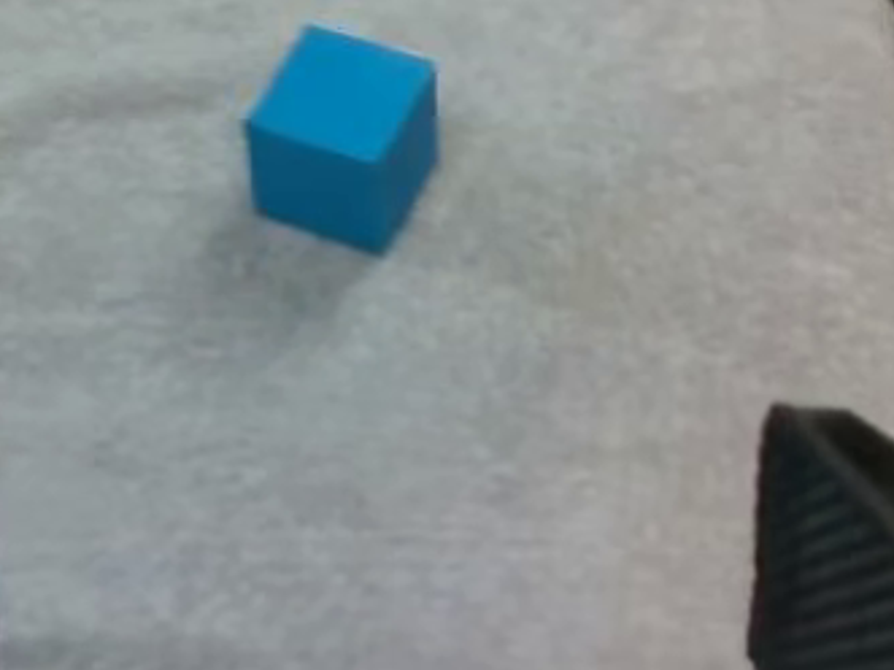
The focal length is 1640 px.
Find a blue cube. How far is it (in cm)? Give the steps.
Location: (344, 125)
Opposite edges: (310, 232), (372, 45)
Apparent size = √((372 − 310)² + (232 − 45)²) = 197 px
Actual size ≈ 5.5 cm
Distance = focal length × actual size / apparent size = 1640 × 5.5 / 197 = 45.8 cm
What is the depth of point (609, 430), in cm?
41.6
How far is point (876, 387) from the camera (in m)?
0.418
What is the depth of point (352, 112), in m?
0.439
